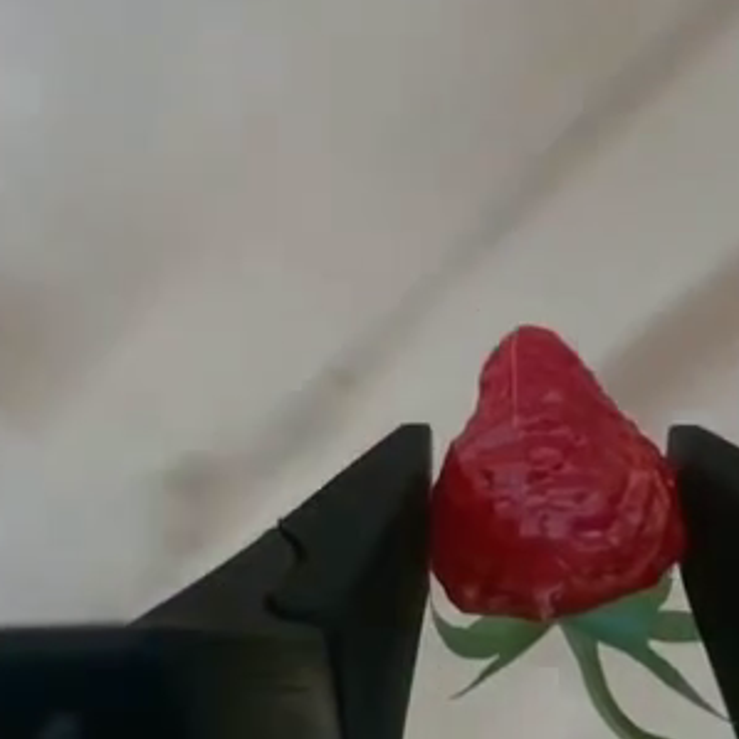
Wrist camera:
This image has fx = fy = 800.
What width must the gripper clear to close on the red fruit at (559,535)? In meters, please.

0.030

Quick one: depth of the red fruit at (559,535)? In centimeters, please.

8.7

